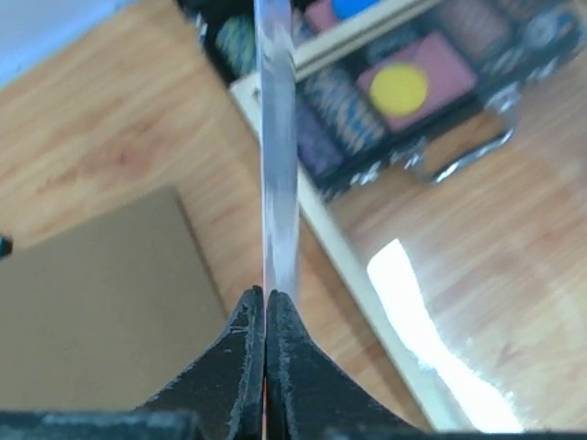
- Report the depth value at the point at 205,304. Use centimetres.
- 51.1 cm
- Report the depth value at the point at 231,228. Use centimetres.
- 53.7 cm
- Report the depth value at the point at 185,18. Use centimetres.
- 61.2 cm
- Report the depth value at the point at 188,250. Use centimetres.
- 52.9 cm
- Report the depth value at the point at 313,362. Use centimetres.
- 9.7 cm
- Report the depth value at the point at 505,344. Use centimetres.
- 48.5 cm
